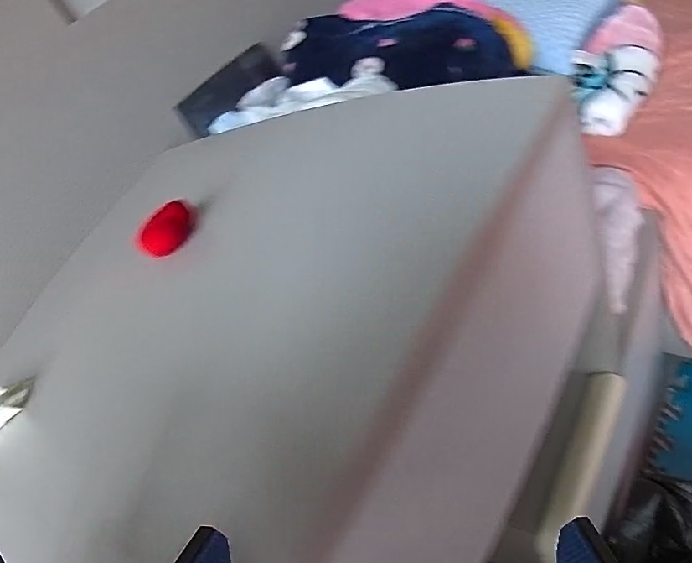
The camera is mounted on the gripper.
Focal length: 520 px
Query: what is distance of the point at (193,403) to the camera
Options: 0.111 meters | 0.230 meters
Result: 0.230 meters
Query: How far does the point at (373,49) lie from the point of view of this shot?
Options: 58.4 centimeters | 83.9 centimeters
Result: 58.4 centimeters
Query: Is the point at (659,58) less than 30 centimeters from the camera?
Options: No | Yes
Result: No
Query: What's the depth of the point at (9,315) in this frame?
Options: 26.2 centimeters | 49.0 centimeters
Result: 49.0 centimeters
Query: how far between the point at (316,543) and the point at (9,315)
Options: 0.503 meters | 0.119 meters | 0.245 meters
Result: 0.503 meters
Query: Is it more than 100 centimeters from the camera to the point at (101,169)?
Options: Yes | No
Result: No
